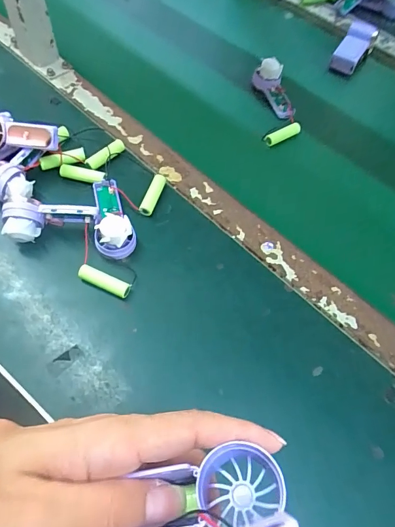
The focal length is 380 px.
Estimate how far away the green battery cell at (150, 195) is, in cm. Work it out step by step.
Edge pixels: (162, 175), (143, 215)
Real size ≈ 4.7 cm
Apparent size = √((162 - 143)² + (215 - 175)²) = 44 px
Depth = focal length × real size / apparent size = 380 × 4.7 / 44 = 40.6 cm
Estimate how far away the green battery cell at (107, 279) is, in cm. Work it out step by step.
Edge pixels: (78, 269), (129, 293)
Real size ≈ 5.3 cm
Apparent size = √((129 - 78)² + (293 - 269)²) = 56 px
Depth = focal length × real size / apparent size = 380 × 5.3 / 56 = 36.0 cm
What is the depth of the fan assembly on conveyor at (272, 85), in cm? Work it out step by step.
Edge pixels: (265, 58), (281, 120)
Real size ≈ 8.5 cm
Apparent size = √((281 - 265)² + (120 - 58)²) = 64 px
Depth = focal length × real size / apparent size = 380 × 8.5 / 64 = 50.5 cm
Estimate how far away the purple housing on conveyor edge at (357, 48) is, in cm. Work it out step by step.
Edge pixels: (369, 23), (338, 73)
Real size ≈ 8.4 cm
Apparent size = √((369 - 338)² + (73 - 23)²) = 59 px
Depth = focal length × real size / apparent size = 380 × 8.4 / 59 = 54.1 cm
